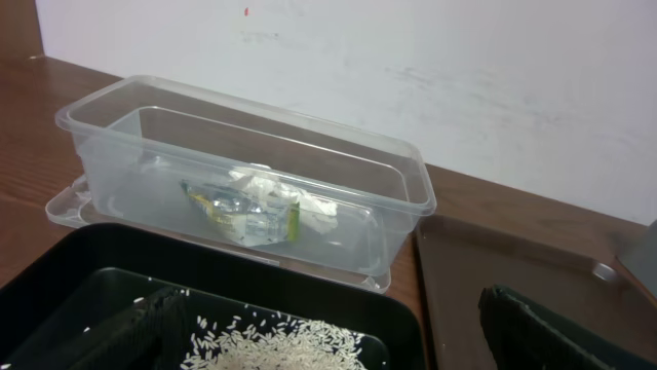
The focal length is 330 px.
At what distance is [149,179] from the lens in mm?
281

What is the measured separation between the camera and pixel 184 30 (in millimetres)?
559

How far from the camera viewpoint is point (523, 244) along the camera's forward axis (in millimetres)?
469

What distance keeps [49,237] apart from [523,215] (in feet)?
2.042

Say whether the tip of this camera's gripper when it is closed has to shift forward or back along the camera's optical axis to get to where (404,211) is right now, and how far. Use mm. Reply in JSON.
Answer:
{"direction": "forward", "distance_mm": 182}

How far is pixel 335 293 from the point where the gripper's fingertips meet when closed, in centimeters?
18.6

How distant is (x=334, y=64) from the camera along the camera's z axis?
56.4 cm

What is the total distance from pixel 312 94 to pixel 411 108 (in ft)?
0.579

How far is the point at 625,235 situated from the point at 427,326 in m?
0.524

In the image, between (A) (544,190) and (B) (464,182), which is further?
(A) (544,190)

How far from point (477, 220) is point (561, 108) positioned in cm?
26.2

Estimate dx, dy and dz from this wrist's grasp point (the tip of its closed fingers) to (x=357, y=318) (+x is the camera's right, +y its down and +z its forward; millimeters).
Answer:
(23, 77, 183)

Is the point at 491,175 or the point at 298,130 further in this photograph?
the point at 491,175

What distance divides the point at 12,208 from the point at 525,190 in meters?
0.752

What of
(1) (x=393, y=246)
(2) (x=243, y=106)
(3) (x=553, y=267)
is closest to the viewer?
(1) (x=393, y=246)

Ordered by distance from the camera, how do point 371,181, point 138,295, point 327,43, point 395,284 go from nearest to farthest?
point 138,295 < point 395,284 < point 371,181 < point 327,43

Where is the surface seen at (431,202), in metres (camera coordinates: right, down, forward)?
(0.086, 0.015, 0.286)

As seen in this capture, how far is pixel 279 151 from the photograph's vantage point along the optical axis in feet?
1.317

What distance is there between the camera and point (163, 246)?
266 millimetres

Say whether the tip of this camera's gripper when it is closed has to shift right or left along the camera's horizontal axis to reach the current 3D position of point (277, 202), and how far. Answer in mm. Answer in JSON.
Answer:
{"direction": "left", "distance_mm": 45}

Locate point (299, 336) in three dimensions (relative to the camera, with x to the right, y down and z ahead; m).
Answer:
(-0.025, 0.119, 0.263)

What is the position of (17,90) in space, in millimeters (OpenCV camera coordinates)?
(-447, -135, 471)

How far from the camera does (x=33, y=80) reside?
0.509m

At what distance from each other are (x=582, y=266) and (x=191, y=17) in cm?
70.8

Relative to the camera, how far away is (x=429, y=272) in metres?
0.368

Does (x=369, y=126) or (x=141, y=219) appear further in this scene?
(x=369, y=126)

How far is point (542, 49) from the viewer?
52.6 cm
